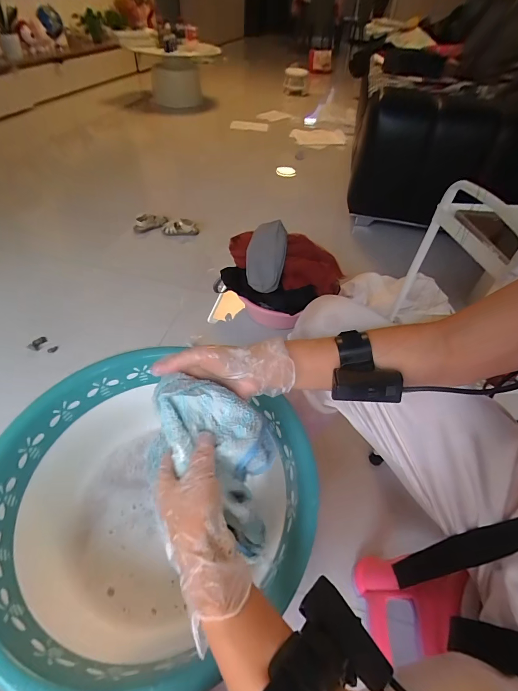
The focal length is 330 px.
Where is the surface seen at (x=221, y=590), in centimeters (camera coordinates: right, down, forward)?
(-2.6, 17.1, 23.0)

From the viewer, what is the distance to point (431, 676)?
0.297m

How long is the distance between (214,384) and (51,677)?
273 mm

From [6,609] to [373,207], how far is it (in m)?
1.758

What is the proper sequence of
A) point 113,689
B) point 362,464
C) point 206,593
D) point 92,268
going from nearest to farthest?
point 206,593
point 113,689
point 362,464
point 92,268

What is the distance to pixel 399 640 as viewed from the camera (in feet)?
1.881

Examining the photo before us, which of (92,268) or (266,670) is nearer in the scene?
(266,670)

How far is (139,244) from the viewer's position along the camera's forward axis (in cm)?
130.8

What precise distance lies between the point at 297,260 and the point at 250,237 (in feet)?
0.597

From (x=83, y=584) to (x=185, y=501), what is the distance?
258mm

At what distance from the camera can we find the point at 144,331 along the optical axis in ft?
3.813

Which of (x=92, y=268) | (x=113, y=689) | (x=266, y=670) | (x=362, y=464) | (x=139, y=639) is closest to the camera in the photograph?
(x=266, y=670)

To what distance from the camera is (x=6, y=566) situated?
33.5 centimetres

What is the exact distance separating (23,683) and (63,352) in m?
0.864

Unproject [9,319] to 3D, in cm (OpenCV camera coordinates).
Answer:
(-71.6, -7.6, 94.7)

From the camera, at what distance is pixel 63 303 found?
1199mm

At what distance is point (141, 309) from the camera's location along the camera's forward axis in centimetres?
123.7

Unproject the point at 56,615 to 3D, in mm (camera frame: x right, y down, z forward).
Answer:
(-234, 312, 380)

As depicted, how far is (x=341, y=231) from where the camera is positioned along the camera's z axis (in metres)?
1.726

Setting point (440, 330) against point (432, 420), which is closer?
point (440, 330)

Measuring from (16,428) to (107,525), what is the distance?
0.179 m

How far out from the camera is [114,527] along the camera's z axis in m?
0.451

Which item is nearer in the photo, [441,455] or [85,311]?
[441,455]
